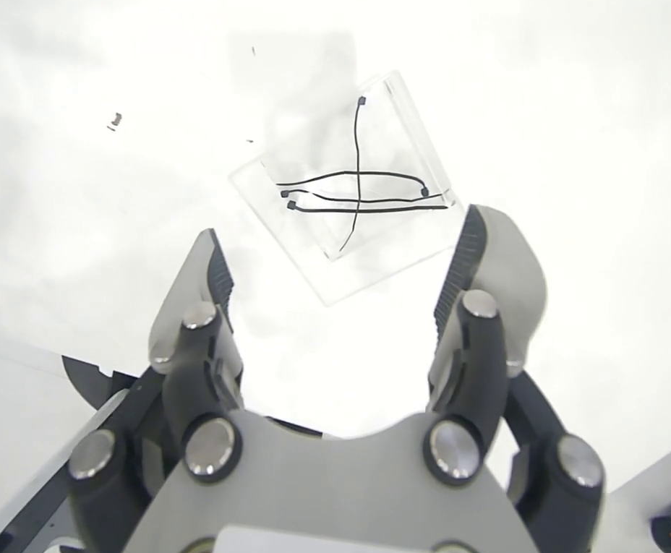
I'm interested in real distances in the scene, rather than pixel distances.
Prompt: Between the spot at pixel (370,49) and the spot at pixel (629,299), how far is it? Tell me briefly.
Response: It's about 24.6 centimeters.

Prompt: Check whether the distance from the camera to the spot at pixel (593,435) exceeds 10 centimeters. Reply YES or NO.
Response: YES

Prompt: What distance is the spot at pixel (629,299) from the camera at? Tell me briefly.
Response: Estimated at 23.3 centimeters.

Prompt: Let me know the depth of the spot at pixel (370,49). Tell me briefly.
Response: Looks like 14.8 centimeters.

